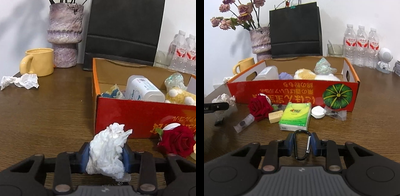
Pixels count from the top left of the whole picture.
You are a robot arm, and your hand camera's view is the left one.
1. Would you say the crumpled white tissue at (108, 151) or the yellow plush toy at (183, 96) is farther from the camera?
yellow plush toy
2. Give me the direct distance from the red cardboard box at (155, 120) to the yellow mug at (39, 62). Use mm. Digits only.
360
3. Which of the spot at pixel (133, 113) or the brown wooden table at (28, 120) is the shorter distance from the camera?
spot at pixel (133, 113)
